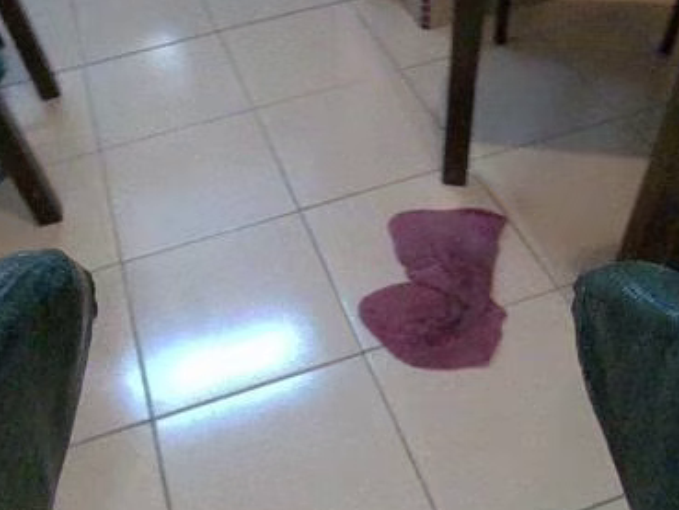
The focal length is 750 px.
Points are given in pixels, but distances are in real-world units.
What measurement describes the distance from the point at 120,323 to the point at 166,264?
11.1cm

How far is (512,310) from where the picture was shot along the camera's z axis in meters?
0.960

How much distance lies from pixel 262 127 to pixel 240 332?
0.407 metres

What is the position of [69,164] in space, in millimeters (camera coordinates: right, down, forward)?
(-447, -148, 1214)

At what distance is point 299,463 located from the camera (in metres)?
0.852

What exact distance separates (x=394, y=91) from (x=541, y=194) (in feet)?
1.083

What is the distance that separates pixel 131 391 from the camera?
929mm

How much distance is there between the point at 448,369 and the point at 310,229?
0.298 metres

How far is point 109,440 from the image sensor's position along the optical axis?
2.916 ft

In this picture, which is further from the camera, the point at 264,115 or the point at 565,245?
the point at 264,115

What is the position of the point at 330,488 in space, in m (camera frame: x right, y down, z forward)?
(-0.011, 0.262, 0.831)

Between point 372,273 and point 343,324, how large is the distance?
0.091 meters

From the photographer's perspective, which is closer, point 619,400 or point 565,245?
point 619,400

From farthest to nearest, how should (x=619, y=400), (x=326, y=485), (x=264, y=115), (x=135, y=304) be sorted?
(x=264, y=115) → (x=135, y=304) → (x=326, y=485) → (x=619, y=400)

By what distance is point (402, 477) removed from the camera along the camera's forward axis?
0.831 meters

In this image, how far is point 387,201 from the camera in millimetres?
1100

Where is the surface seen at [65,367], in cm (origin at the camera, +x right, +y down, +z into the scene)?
(-3.3, 1.4, 8.9)

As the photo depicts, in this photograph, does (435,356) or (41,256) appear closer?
(41,256)

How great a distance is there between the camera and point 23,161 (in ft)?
3.402

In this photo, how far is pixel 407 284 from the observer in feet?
3.273

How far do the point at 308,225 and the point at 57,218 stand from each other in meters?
0.388

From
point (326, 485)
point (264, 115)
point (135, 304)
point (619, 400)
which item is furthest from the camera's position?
point (264, 115)

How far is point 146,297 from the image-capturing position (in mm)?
1022
